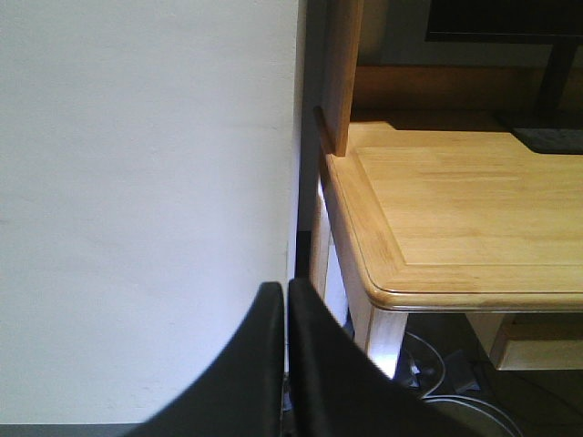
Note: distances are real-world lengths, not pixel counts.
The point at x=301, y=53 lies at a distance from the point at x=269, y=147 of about 5.4 inches.
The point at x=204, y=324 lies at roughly 32.1 inches from the camera.
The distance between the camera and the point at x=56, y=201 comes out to 27.1 inches.
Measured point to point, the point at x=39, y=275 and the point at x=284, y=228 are 16.5 inches apart.
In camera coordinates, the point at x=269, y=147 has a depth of 25.8 inches.
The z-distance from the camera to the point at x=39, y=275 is 30.0 inches.
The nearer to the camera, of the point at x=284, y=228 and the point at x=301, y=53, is the point at x=301, y=53.
